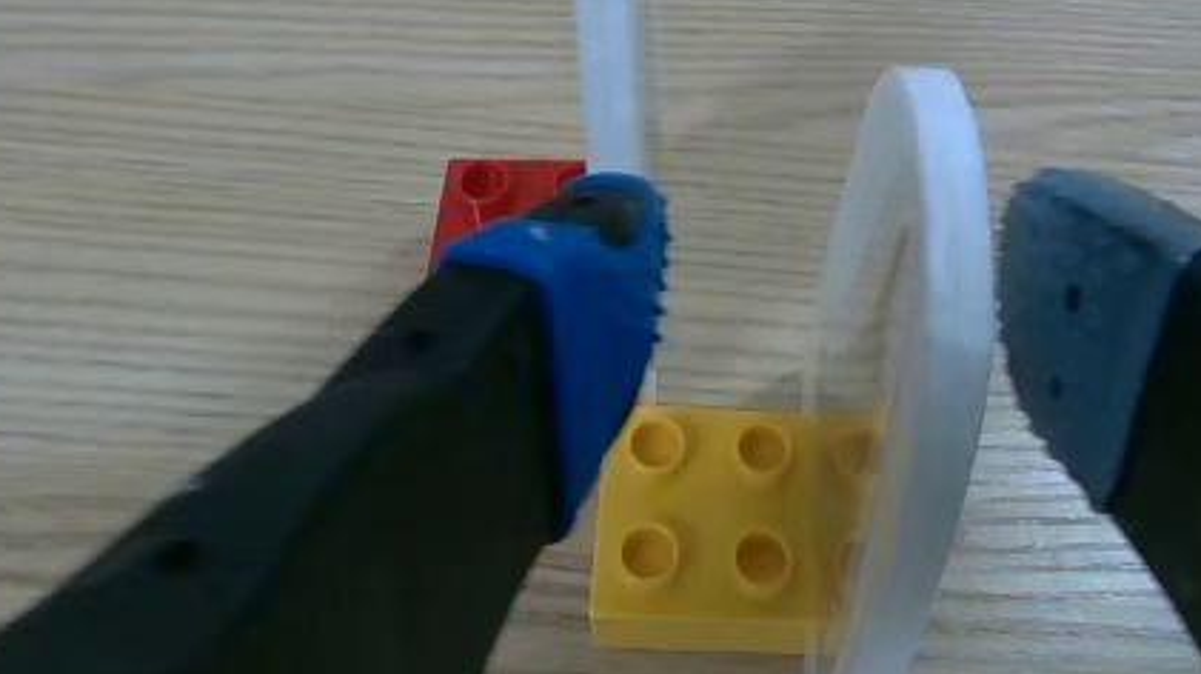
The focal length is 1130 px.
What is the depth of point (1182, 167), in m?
0.232
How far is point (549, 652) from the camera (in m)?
0.167
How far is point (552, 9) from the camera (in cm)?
23.8
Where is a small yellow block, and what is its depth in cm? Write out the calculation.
Pixel: (708, 566)
Edge pixels: (701, 650), (709, 410)
Size in the image = √((709 − 701)² + (650 − 410)²) = 240 px
Physical size ≈ 3.2 cm
Depth = focal length × physical size ÷ size in the image = 1130 × 3.2 ÷ 240 = 15.1 cm
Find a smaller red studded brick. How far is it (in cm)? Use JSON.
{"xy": [486, 189], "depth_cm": 18.8}
